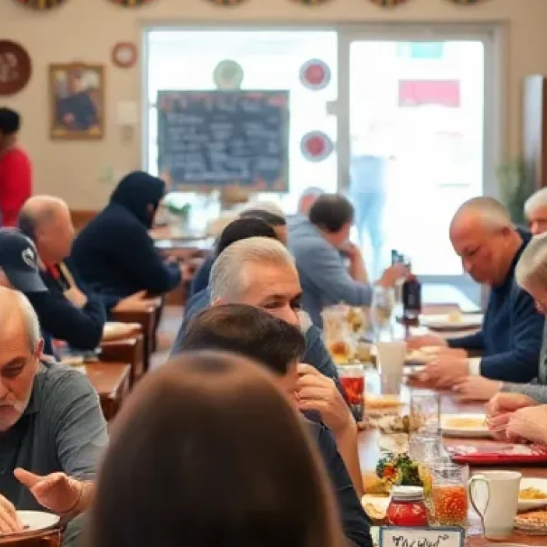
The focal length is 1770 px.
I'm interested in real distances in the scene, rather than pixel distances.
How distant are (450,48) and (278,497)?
11639 millimetres

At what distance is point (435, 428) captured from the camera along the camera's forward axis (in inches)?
177

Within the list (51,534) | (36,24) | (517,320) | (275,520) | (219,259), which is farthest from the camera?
(36,24)

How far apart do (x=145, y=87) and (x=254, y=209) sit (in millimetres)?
4730

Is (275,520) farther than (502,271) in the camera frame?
No

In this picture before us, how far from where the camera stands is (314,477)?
1471 millimetres

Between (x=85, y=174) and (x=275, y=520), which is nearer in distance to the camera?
(x=275, y=520)

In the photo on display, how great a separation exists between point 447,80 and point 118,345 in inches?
254

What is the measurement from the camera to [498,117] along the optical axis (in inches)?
504

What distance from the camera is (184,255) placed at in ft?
36.3

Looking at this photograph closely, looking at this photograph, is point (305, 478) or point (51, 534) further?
point (51, 534)

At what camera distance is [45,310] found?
21.4ft

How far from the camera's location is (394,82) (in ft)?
42.3

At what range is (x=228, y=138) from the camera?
12894 millimetres

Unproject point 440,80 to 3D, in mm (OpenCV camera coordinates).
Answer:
(1208, -1402, 12912)

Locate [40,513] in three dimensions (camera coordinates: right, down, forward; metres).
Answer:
(-0.51, 0.52, 3.84)

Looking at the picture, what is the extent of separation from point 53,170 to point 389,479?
887 cm

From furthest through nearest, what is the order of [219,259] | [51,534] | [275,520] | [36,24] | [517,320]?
[36,24] > [517,320] > [219,259] > [51,534] > [275,520]

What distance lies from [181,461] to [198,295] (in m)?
3.93

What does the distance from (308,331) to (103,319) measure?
2865 millimetres

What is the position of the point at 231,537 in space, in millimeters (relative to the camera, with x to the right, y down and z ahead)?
(-34, 214, 1432)

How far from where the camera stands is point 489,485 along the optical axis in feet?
12.1

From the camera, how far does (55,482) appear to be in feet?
12.2
